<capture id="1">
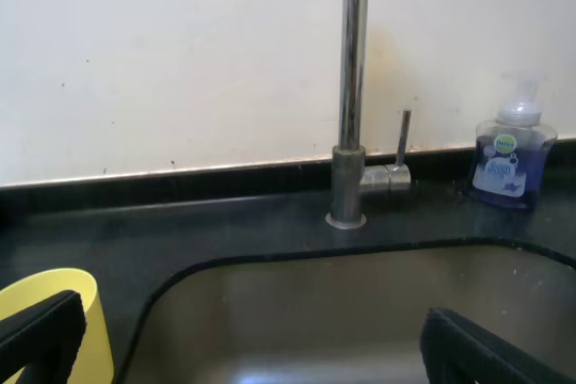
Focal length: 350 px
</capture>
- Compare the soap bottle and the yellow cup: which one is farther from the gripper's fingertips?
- the soap bottle
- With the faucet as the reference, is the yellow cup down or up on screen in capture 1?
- down
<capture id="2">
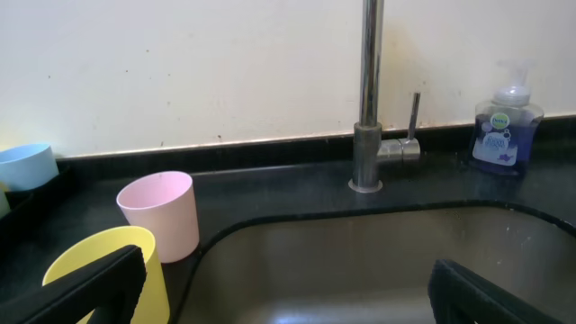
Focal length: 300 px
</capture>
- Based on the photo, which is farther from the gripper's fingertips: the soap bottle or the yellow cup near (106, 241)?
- the soap bottle
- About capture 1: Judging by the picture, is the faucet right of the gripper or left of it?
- right
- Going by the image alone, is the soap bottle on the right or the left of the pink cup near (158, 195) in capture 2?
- right
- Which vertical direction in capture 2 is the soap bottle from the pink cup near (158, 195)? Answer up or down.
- up
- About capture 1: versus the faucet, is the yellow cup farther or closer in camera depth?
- closer
